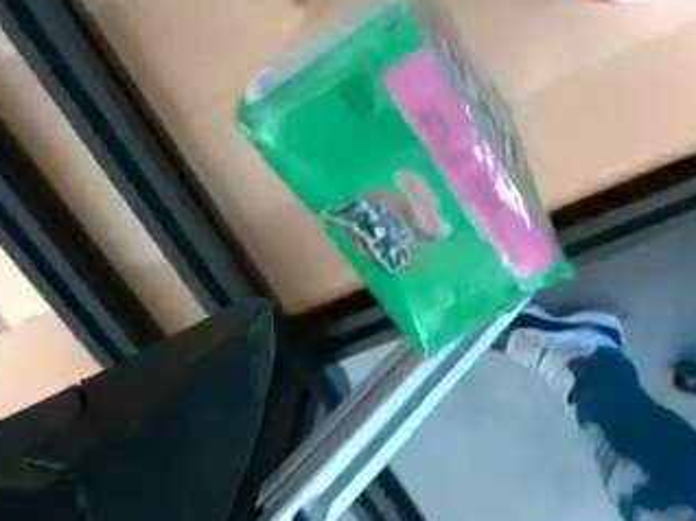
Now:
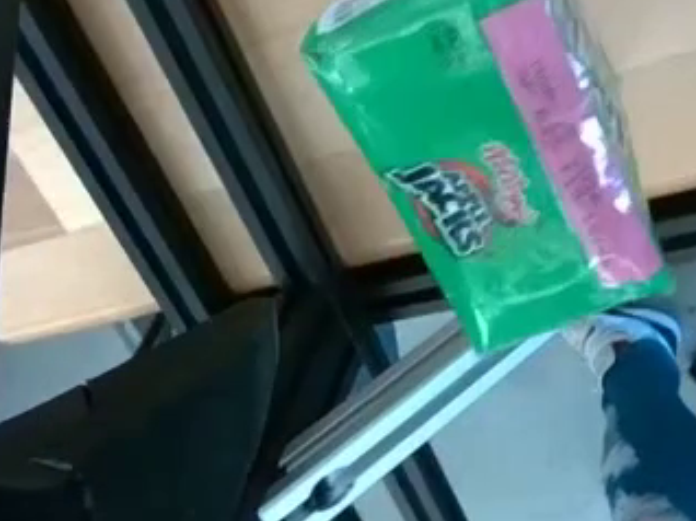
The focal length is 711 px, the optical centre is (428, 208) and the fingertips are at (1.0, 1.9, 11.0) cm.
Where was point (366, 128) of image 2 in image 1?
[298, 176]
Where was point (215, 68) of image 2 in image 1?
[144, 149]
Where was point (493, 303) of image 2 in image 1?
[427, 309]
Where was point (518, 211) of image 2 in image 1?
[435, 227]
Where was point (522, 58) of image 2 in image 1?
[419, 100]
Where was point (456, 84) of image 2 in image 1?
[369, 129]
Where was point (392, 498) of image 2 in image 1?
out of view
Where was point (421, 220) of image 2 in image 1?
[355, 247]
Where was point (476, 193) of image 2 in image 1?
[398, 217]
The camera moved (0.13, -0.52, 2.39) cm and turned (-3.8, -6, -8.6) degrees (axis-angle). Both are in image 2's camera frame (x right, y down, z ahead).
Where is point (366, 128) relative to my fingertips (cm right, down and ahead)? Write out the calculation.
Same point in image 1: (298, 176)
Lens distortion: small, but there's too little parallax to triangulate reliably
Depth ≈ 12.1 cm
Right of the camera = (x - centre x) × depth / focal length = (366 - 428) × 12.1 / 711 = -1.1 cm
Down from the camera = (y - centre y) × depth / focal length = (128 - 208) × 12.1 / 711 = -1.4 cm
Offset = (right, down, depth) - fingertips = (-1.1, -1.4, 12.1) - (1.0, 1.9, 11.0) = (-2.1, -3.3, 1.1) cm
Between the fingers? no
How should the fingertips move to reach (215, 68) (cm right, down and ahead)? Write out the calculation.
Same point in image 1: (144, 149)
Lens distortion: small, but there's too little parallax to triangulate reliably
Depth ≈ 23.6 cm
Right of the camera = (x - centre x) × depth / focal length = (215 - 428) × 23.6 / 711 = -7.1 cm
Down from the camera = (y - centre y) × depth / focal length = (68 - 208) × 23.6 / 711 = -4.6 cm
Offset = (right, down, depth) - fingertips = (-7.1, -4.6, 23.6) - (1.0, 1.9, 11.0) = (-8.1, -6.5, 12.6) cm
Between the fingers? no
